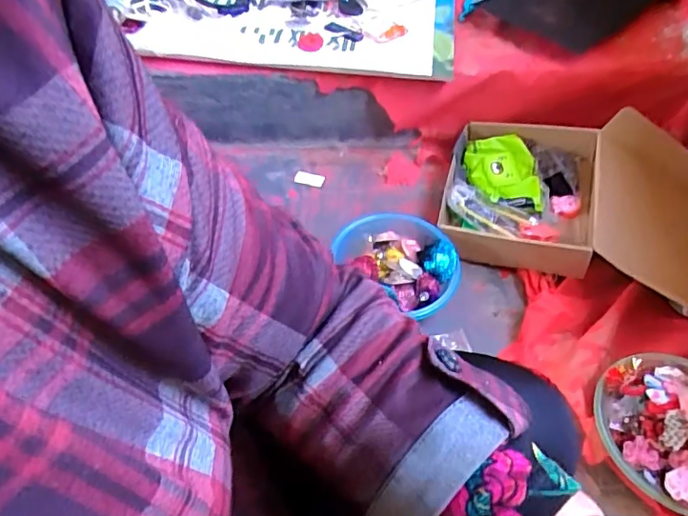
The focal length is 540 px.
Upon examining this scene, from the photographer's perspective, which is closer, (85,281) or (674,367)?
(85,281)

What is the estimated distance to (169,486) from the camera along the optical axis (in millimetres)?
210

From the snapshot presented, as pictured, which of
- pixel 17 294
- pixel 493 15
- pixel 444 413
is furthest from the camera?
pixel 493 15

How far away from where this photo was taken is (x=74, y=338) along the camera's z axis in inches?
7.23

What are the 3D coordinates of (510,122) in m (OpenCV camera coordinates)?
(0.352, -0.287, 1.136)

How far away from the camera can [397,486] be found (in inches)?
10.62

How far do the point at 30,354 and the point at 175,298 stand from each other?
4.7cm

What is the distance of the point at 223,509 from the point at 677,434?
674mm

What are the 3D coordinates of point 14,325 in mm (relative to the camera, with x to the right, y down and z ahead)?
(-102, 21, 166)

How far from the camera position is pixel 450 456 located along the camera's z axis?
0.858ft

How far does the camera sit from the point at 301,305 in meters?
0.277

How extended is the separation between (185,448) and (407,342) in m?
0.135

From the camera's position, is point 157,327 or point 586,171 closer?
point 157,327

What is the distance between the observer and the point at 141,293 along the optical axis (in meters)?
0.181

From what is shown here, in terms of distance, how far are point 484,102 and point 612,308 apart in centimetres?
47.3

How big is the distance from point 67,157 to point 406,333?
214 mm

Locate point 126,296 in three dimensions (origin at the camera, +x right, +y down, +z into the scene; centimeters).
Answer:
(-7.3, 1.3, 18.0)

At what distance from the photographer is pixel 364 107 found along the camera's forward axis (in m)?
1.130

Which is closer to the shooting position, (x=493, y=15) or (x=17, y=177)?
(x=17, y=177)

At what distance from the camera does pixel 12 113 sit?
0.142 m

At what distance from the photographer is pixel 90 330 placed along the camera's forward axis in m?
0.191

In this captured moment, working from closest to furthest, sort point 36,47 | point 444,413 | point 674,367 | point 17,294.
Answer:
point 36,47 < point 17,294 < point 444,413 < point 674,367

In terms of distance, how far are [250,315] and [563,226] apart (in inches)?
35.47
